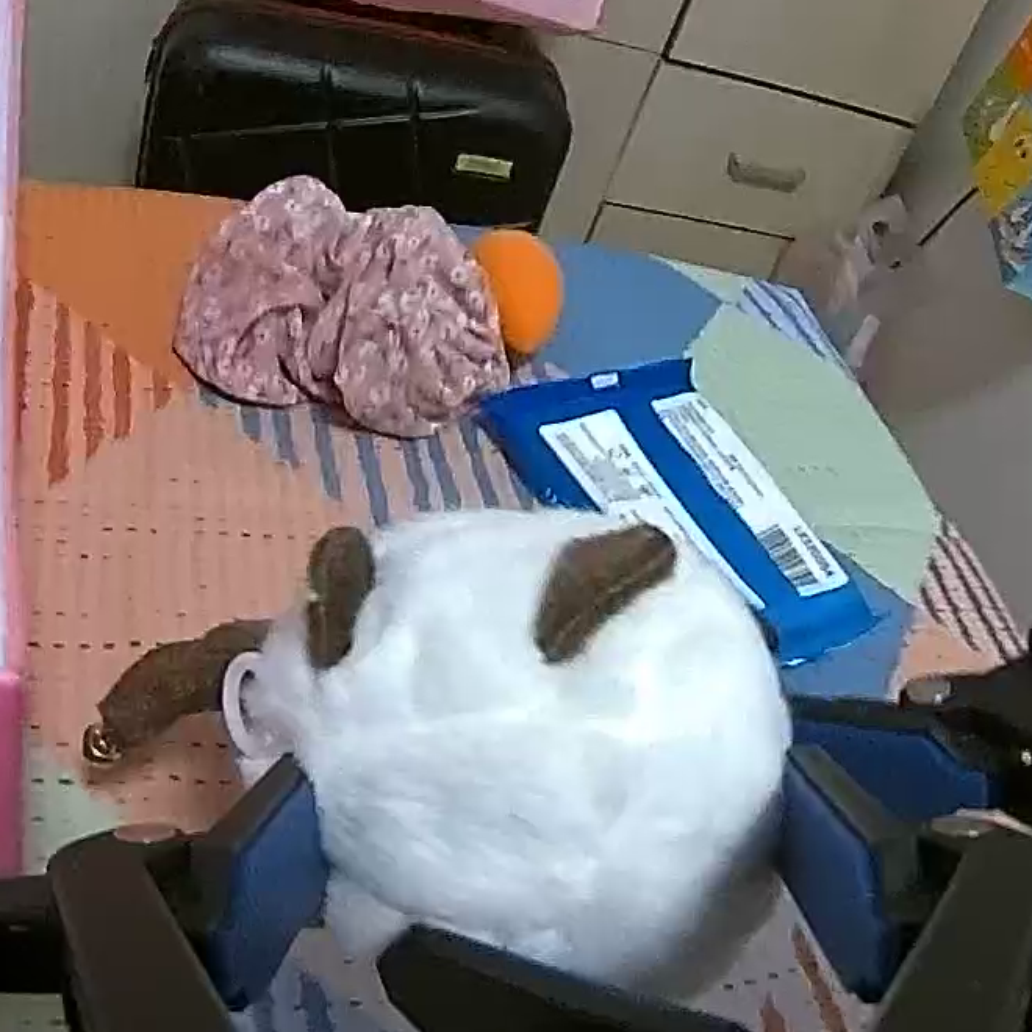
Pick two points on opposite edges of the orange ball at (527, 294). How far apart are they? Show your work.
Physical size ≈ 4.6 cm
Edges: (504, 228), (545, 344)
Size in the image = sqrt((545 - 504)^2 + (344 - 228)^2) = 123 px
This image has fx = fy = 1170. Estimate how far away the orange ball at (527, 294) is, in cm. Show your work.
Distance from the camera = focal length * physical size / size in the image = 1170 * 4.6 / 123 = 43.8 cm
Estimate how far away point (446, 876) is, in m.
0.136
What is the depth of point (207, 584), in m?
0.309
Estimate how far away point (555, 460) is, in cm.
37.1
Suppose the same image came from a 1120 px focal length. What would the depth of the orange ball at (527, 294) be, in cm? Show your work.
Distance from the camera = focal length * physical size / size in the image = 1120 * 4.6 / 123 = 41.9 cm
